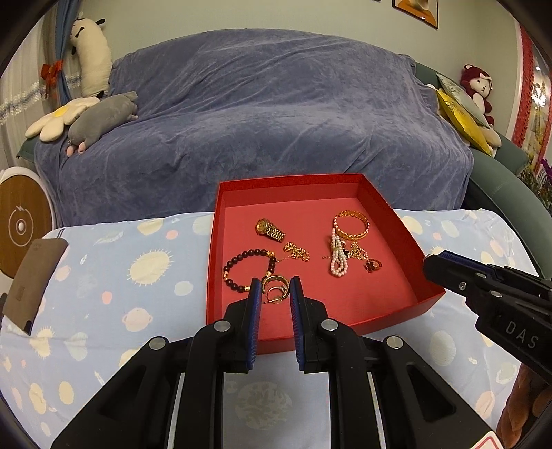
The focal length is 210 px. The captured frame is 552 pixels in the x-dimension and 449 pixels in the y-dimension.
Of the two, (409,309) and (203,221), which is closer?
(409,309)

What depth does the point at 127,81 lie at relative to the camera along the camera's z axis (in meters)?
0.833

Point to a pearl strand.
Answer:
(337, 257)

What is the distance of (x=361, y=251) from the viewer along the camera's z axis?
0.914ft

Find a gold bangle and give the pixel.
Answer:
(352,225)

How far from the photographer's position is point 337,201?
358 mm

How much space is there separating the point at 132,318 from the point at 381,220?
36.3 cm

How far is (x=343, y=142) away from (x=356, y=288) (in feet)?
1.983

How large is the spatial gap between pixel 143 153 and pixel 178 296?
65.1 cm

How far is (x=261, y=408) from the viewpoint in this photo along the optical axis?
0.144 metres

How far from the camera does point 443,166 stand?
0.736 metres

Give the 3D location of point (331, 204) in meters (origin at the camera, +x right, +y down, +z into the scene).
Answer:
(0.090, -0.047, 0.351)

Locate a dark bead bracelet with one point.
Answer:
[238,264]

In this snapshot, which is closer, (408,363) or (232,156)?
(408,363)

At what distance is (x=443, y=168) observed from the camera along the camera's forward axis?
2.424ft

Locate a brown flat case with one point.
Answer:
[31,276]

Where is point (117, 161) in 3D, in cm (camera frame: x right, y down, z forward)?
(-60.6, -27.0, 61.3)

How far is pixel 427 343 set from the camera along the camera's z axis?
18.0 cm

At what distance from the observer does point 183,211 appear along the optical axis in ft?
2.484

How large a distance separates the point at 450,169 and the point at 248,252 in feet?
3.403

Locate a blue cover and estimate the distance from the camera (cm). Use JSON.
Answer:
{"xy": [269, 114], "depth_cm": 73.5}

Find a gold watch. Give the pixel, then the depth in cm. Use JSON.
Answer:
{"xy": [269, 229], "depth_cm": 29.3}

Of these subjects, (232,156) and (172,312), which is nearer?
(172,312)
